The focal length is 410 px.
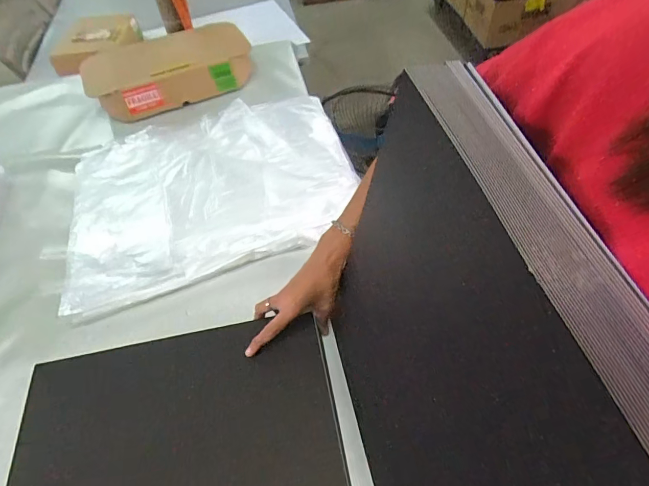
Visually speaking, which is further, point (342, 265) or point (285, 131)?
point (285, 131)

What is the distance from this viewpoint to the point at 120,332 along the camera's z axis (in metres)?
0.59

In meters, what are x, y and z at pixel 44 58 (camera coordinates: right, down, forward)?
(-0.752, -0.496, 1.094)

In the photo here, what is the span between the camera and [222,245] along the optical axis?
641 mm

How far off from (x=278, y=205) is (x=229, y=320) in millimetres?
202

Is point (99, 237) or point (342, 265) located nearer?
point (342, 265)

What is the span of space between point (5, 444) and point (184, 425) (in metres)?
0.21

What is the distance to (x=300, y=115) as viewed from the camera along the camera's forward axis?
844 millimetres

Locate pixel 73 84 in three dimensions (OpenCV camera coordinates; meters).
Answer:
(-0.647, -0.407, 1.050)

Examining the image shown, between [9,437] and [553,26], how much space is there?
0.70 metres

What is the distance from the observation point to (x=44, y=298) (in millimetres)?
616

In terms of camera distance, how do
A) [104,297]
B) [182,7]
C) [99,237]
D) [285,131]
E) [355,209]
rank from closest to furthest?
[355,209] → [104,297] → [99,237] → [285,131] → [182,7]

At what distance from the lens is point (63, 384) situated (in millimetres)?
512

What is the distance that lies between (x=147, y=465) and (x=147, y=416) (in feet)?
0.18

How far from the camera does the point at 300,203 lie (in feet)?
2.23

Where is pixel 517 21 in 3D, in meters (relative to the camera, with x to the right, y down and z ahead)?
(0.785, -0.901, 1.659)

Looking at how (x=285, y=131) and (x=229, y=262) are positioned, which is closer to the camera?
(x=229, y=262)

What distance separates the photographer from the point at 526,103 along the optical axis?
0.905 ft

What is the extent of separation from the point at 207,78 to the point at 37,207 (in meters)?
0.43

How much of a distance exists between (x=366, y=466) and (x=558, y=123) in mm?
421

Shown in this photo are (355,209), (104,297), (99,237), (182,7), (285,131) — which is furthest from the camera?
(182,7)

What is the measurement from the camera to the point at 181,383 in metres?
0.54

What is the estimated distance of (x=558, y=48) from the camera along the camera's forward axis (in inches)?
9.64
